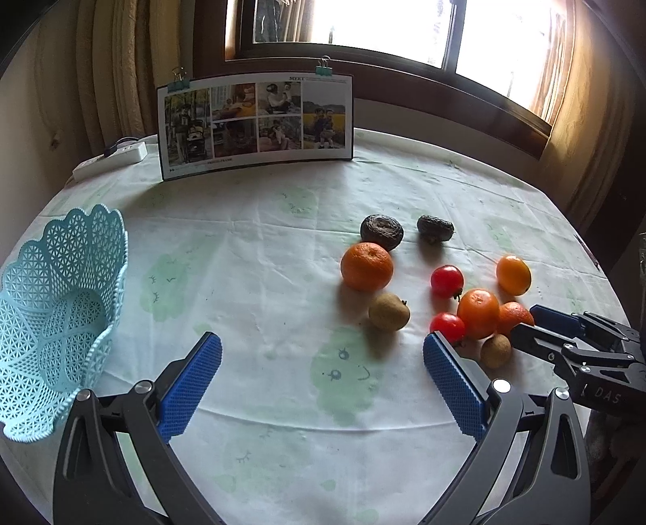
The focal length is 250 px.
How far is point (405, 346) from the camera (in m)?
0.161
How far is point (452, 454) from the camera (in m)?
0.106
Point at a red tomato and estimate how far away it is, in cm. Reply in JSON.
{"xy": [449, 325], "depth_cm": 15.0}
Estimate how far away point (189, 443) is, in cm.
10.1
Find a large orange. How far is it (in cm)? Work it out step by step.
Location: (366, 265)
Edges: (340, 267), (393, 267)
Apparent size = 393 - 340 = 53 px
Real size ≈ 3.9 cm
Distance from the camera = focal length * real size / apparent size = 250 * 3.9 / 53 = 18.4 cm
